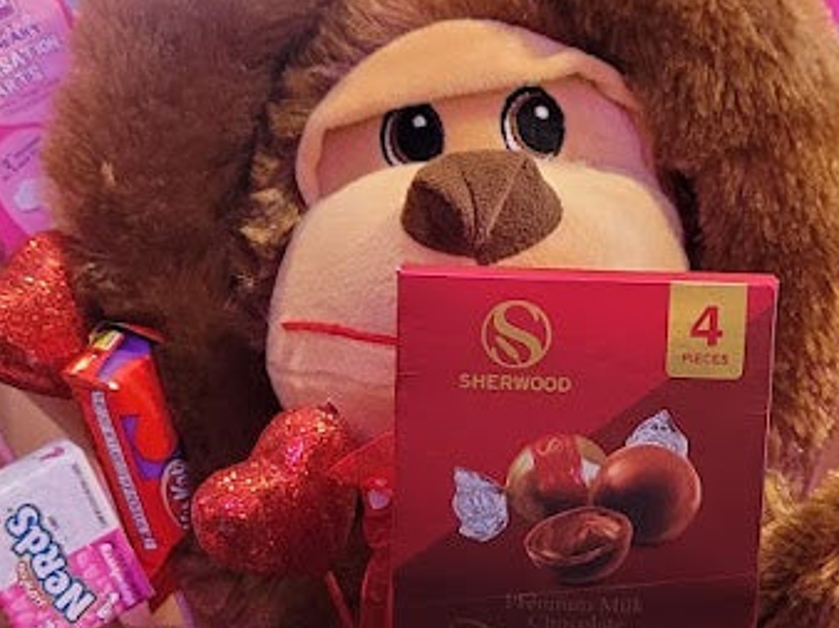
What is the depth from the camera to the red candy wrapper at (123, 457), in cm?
58.6
